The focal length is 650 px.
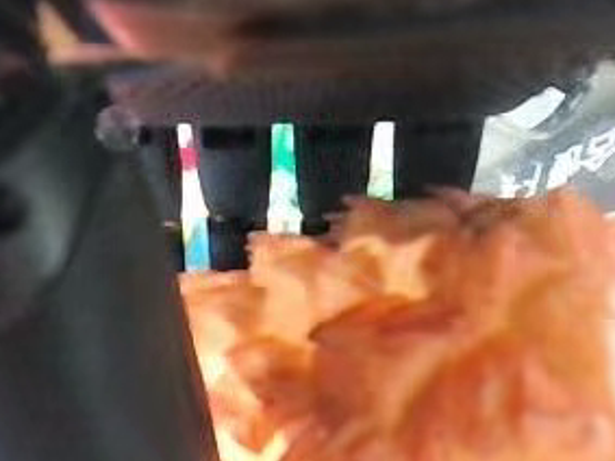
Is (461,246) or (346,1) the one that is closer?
(346,1)

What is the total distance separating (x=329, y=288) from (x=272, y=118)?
23mm

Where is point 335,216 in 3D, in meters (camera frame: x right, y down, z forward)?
(0.004, -0.002, 0.094)

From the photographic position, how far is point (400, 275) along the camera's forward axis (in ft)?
0.276

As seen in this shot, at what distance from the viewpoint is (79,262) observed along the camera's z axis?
49 millimetres

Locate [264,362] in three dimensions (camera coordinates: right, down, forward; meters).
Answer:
(-0.006, 0.017, 0.084)

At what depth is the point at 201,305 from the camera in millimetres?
92

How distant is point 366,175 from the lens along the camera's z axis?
0.352 feet

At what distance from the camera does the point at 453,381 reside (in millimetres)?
76

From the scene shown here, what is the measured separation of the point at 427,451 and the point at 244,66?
4.7cm

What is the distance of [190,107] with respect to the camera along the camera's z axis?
77 mm

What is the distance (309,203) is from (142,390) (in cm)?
5.7

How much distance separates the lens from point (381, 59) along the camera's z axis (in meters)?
0.061

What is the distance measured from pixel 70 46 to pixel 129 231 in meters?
0.015

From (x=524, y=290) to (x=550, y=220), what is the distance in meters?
0.011

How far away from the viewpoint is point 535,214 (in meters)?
0.086

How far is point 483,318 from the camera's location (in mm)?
79

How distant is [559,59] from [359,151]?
0.043 meters

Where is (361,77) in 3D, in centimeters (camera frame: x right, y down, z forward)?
(0.5, -1.5, 6.6)

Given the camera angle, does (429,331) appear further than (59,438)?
Yes

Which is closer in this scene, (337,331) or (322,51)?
(322,51)
